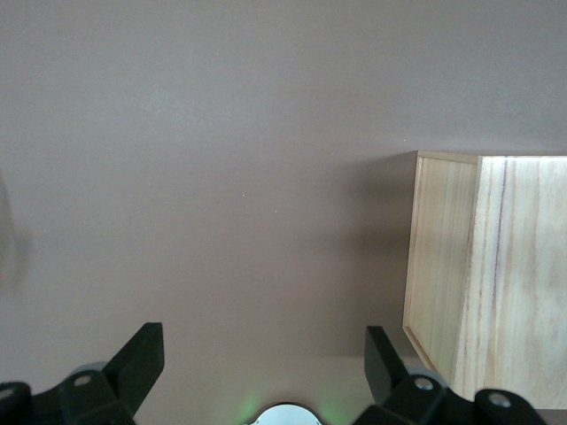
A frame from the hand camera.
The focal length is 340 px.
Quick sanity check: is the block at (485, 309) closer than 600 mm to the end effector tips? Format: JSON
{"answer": true}

